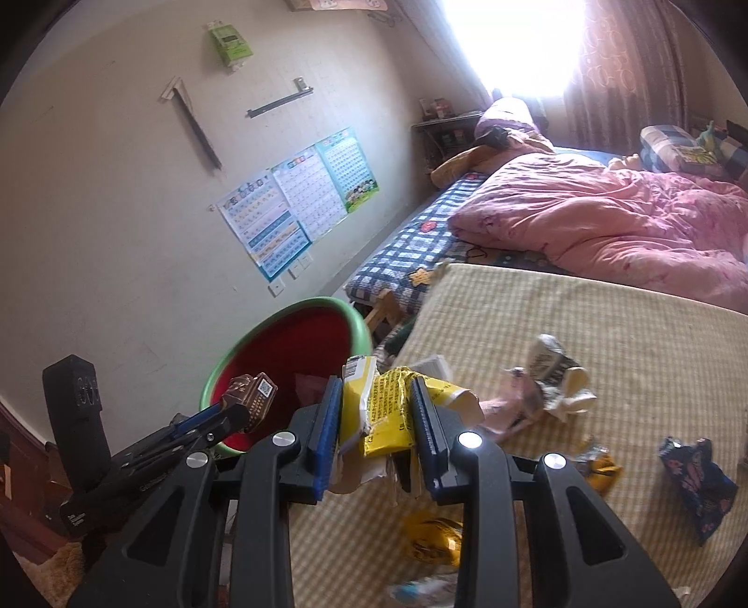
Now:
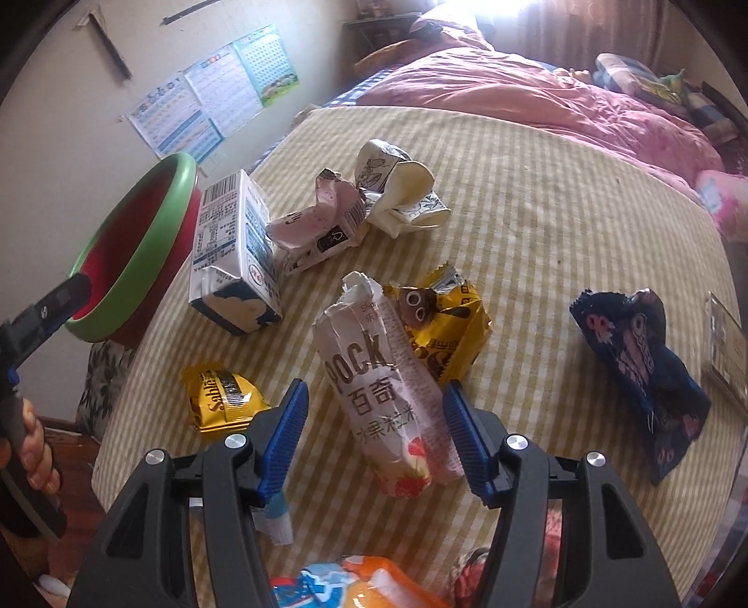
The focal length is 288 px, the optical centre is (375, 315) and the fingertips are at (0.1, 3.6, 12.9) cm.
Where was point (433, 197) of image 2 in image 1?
[583, 388]
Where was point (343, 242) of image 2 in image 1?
[523, 421]
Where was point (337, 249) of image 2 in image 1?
[519, 427]
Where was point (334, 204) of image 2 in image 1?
[522, 396]
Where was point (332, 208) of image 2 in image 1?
[521, 400]
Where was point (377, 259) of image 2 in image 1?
[545, 433]
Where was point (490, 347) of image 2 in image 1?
[614, 485]
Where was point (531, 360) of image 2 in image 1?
[634, 488]
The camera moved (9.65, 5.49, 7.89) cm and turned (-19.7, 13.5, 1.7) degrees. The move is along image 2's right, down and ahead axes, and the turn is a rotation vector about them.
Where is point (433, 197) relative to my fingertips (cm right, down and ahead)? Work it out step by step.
Same point in image 1: (583, 388)
Lens distortion: too large to triangulate
Depth by eye ≈ 16.5 cm
Right of the camera ≈ 3.6 cm
Down from the camera ≈ -7.3 cm
From the fingertips = (right, down, depth) - fingertips = (3.6, -7.3, 16.5) - (0.1, 3.6, 12.9) = (3.5, -10.9, 3.6) cm
Is that point where the fingertips would close? no
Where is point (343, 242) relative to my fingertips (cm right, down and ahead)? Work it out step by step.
Same point in image 1: (523, 421)
Lens distortion: too large to triangulate
Depth by eye ≈ 17.6 cm
Right of the camera = (x - centre x) * depth / focal length = (343 - 375) * 17.6 / 288 = -2.0 cm
Down from the camera = (y - centre y) * depth / focal length = (242 - 315) * 17.6 / 288 = -4.5 cm
From the fingertips = (right, down, depth) - fingertips = (-2.0, -4.5, 17.6) - (0.1, 3.6, 12.9) = (-2.1, -8.1, 4.7) cm
Is that point where the fingertips would close? no
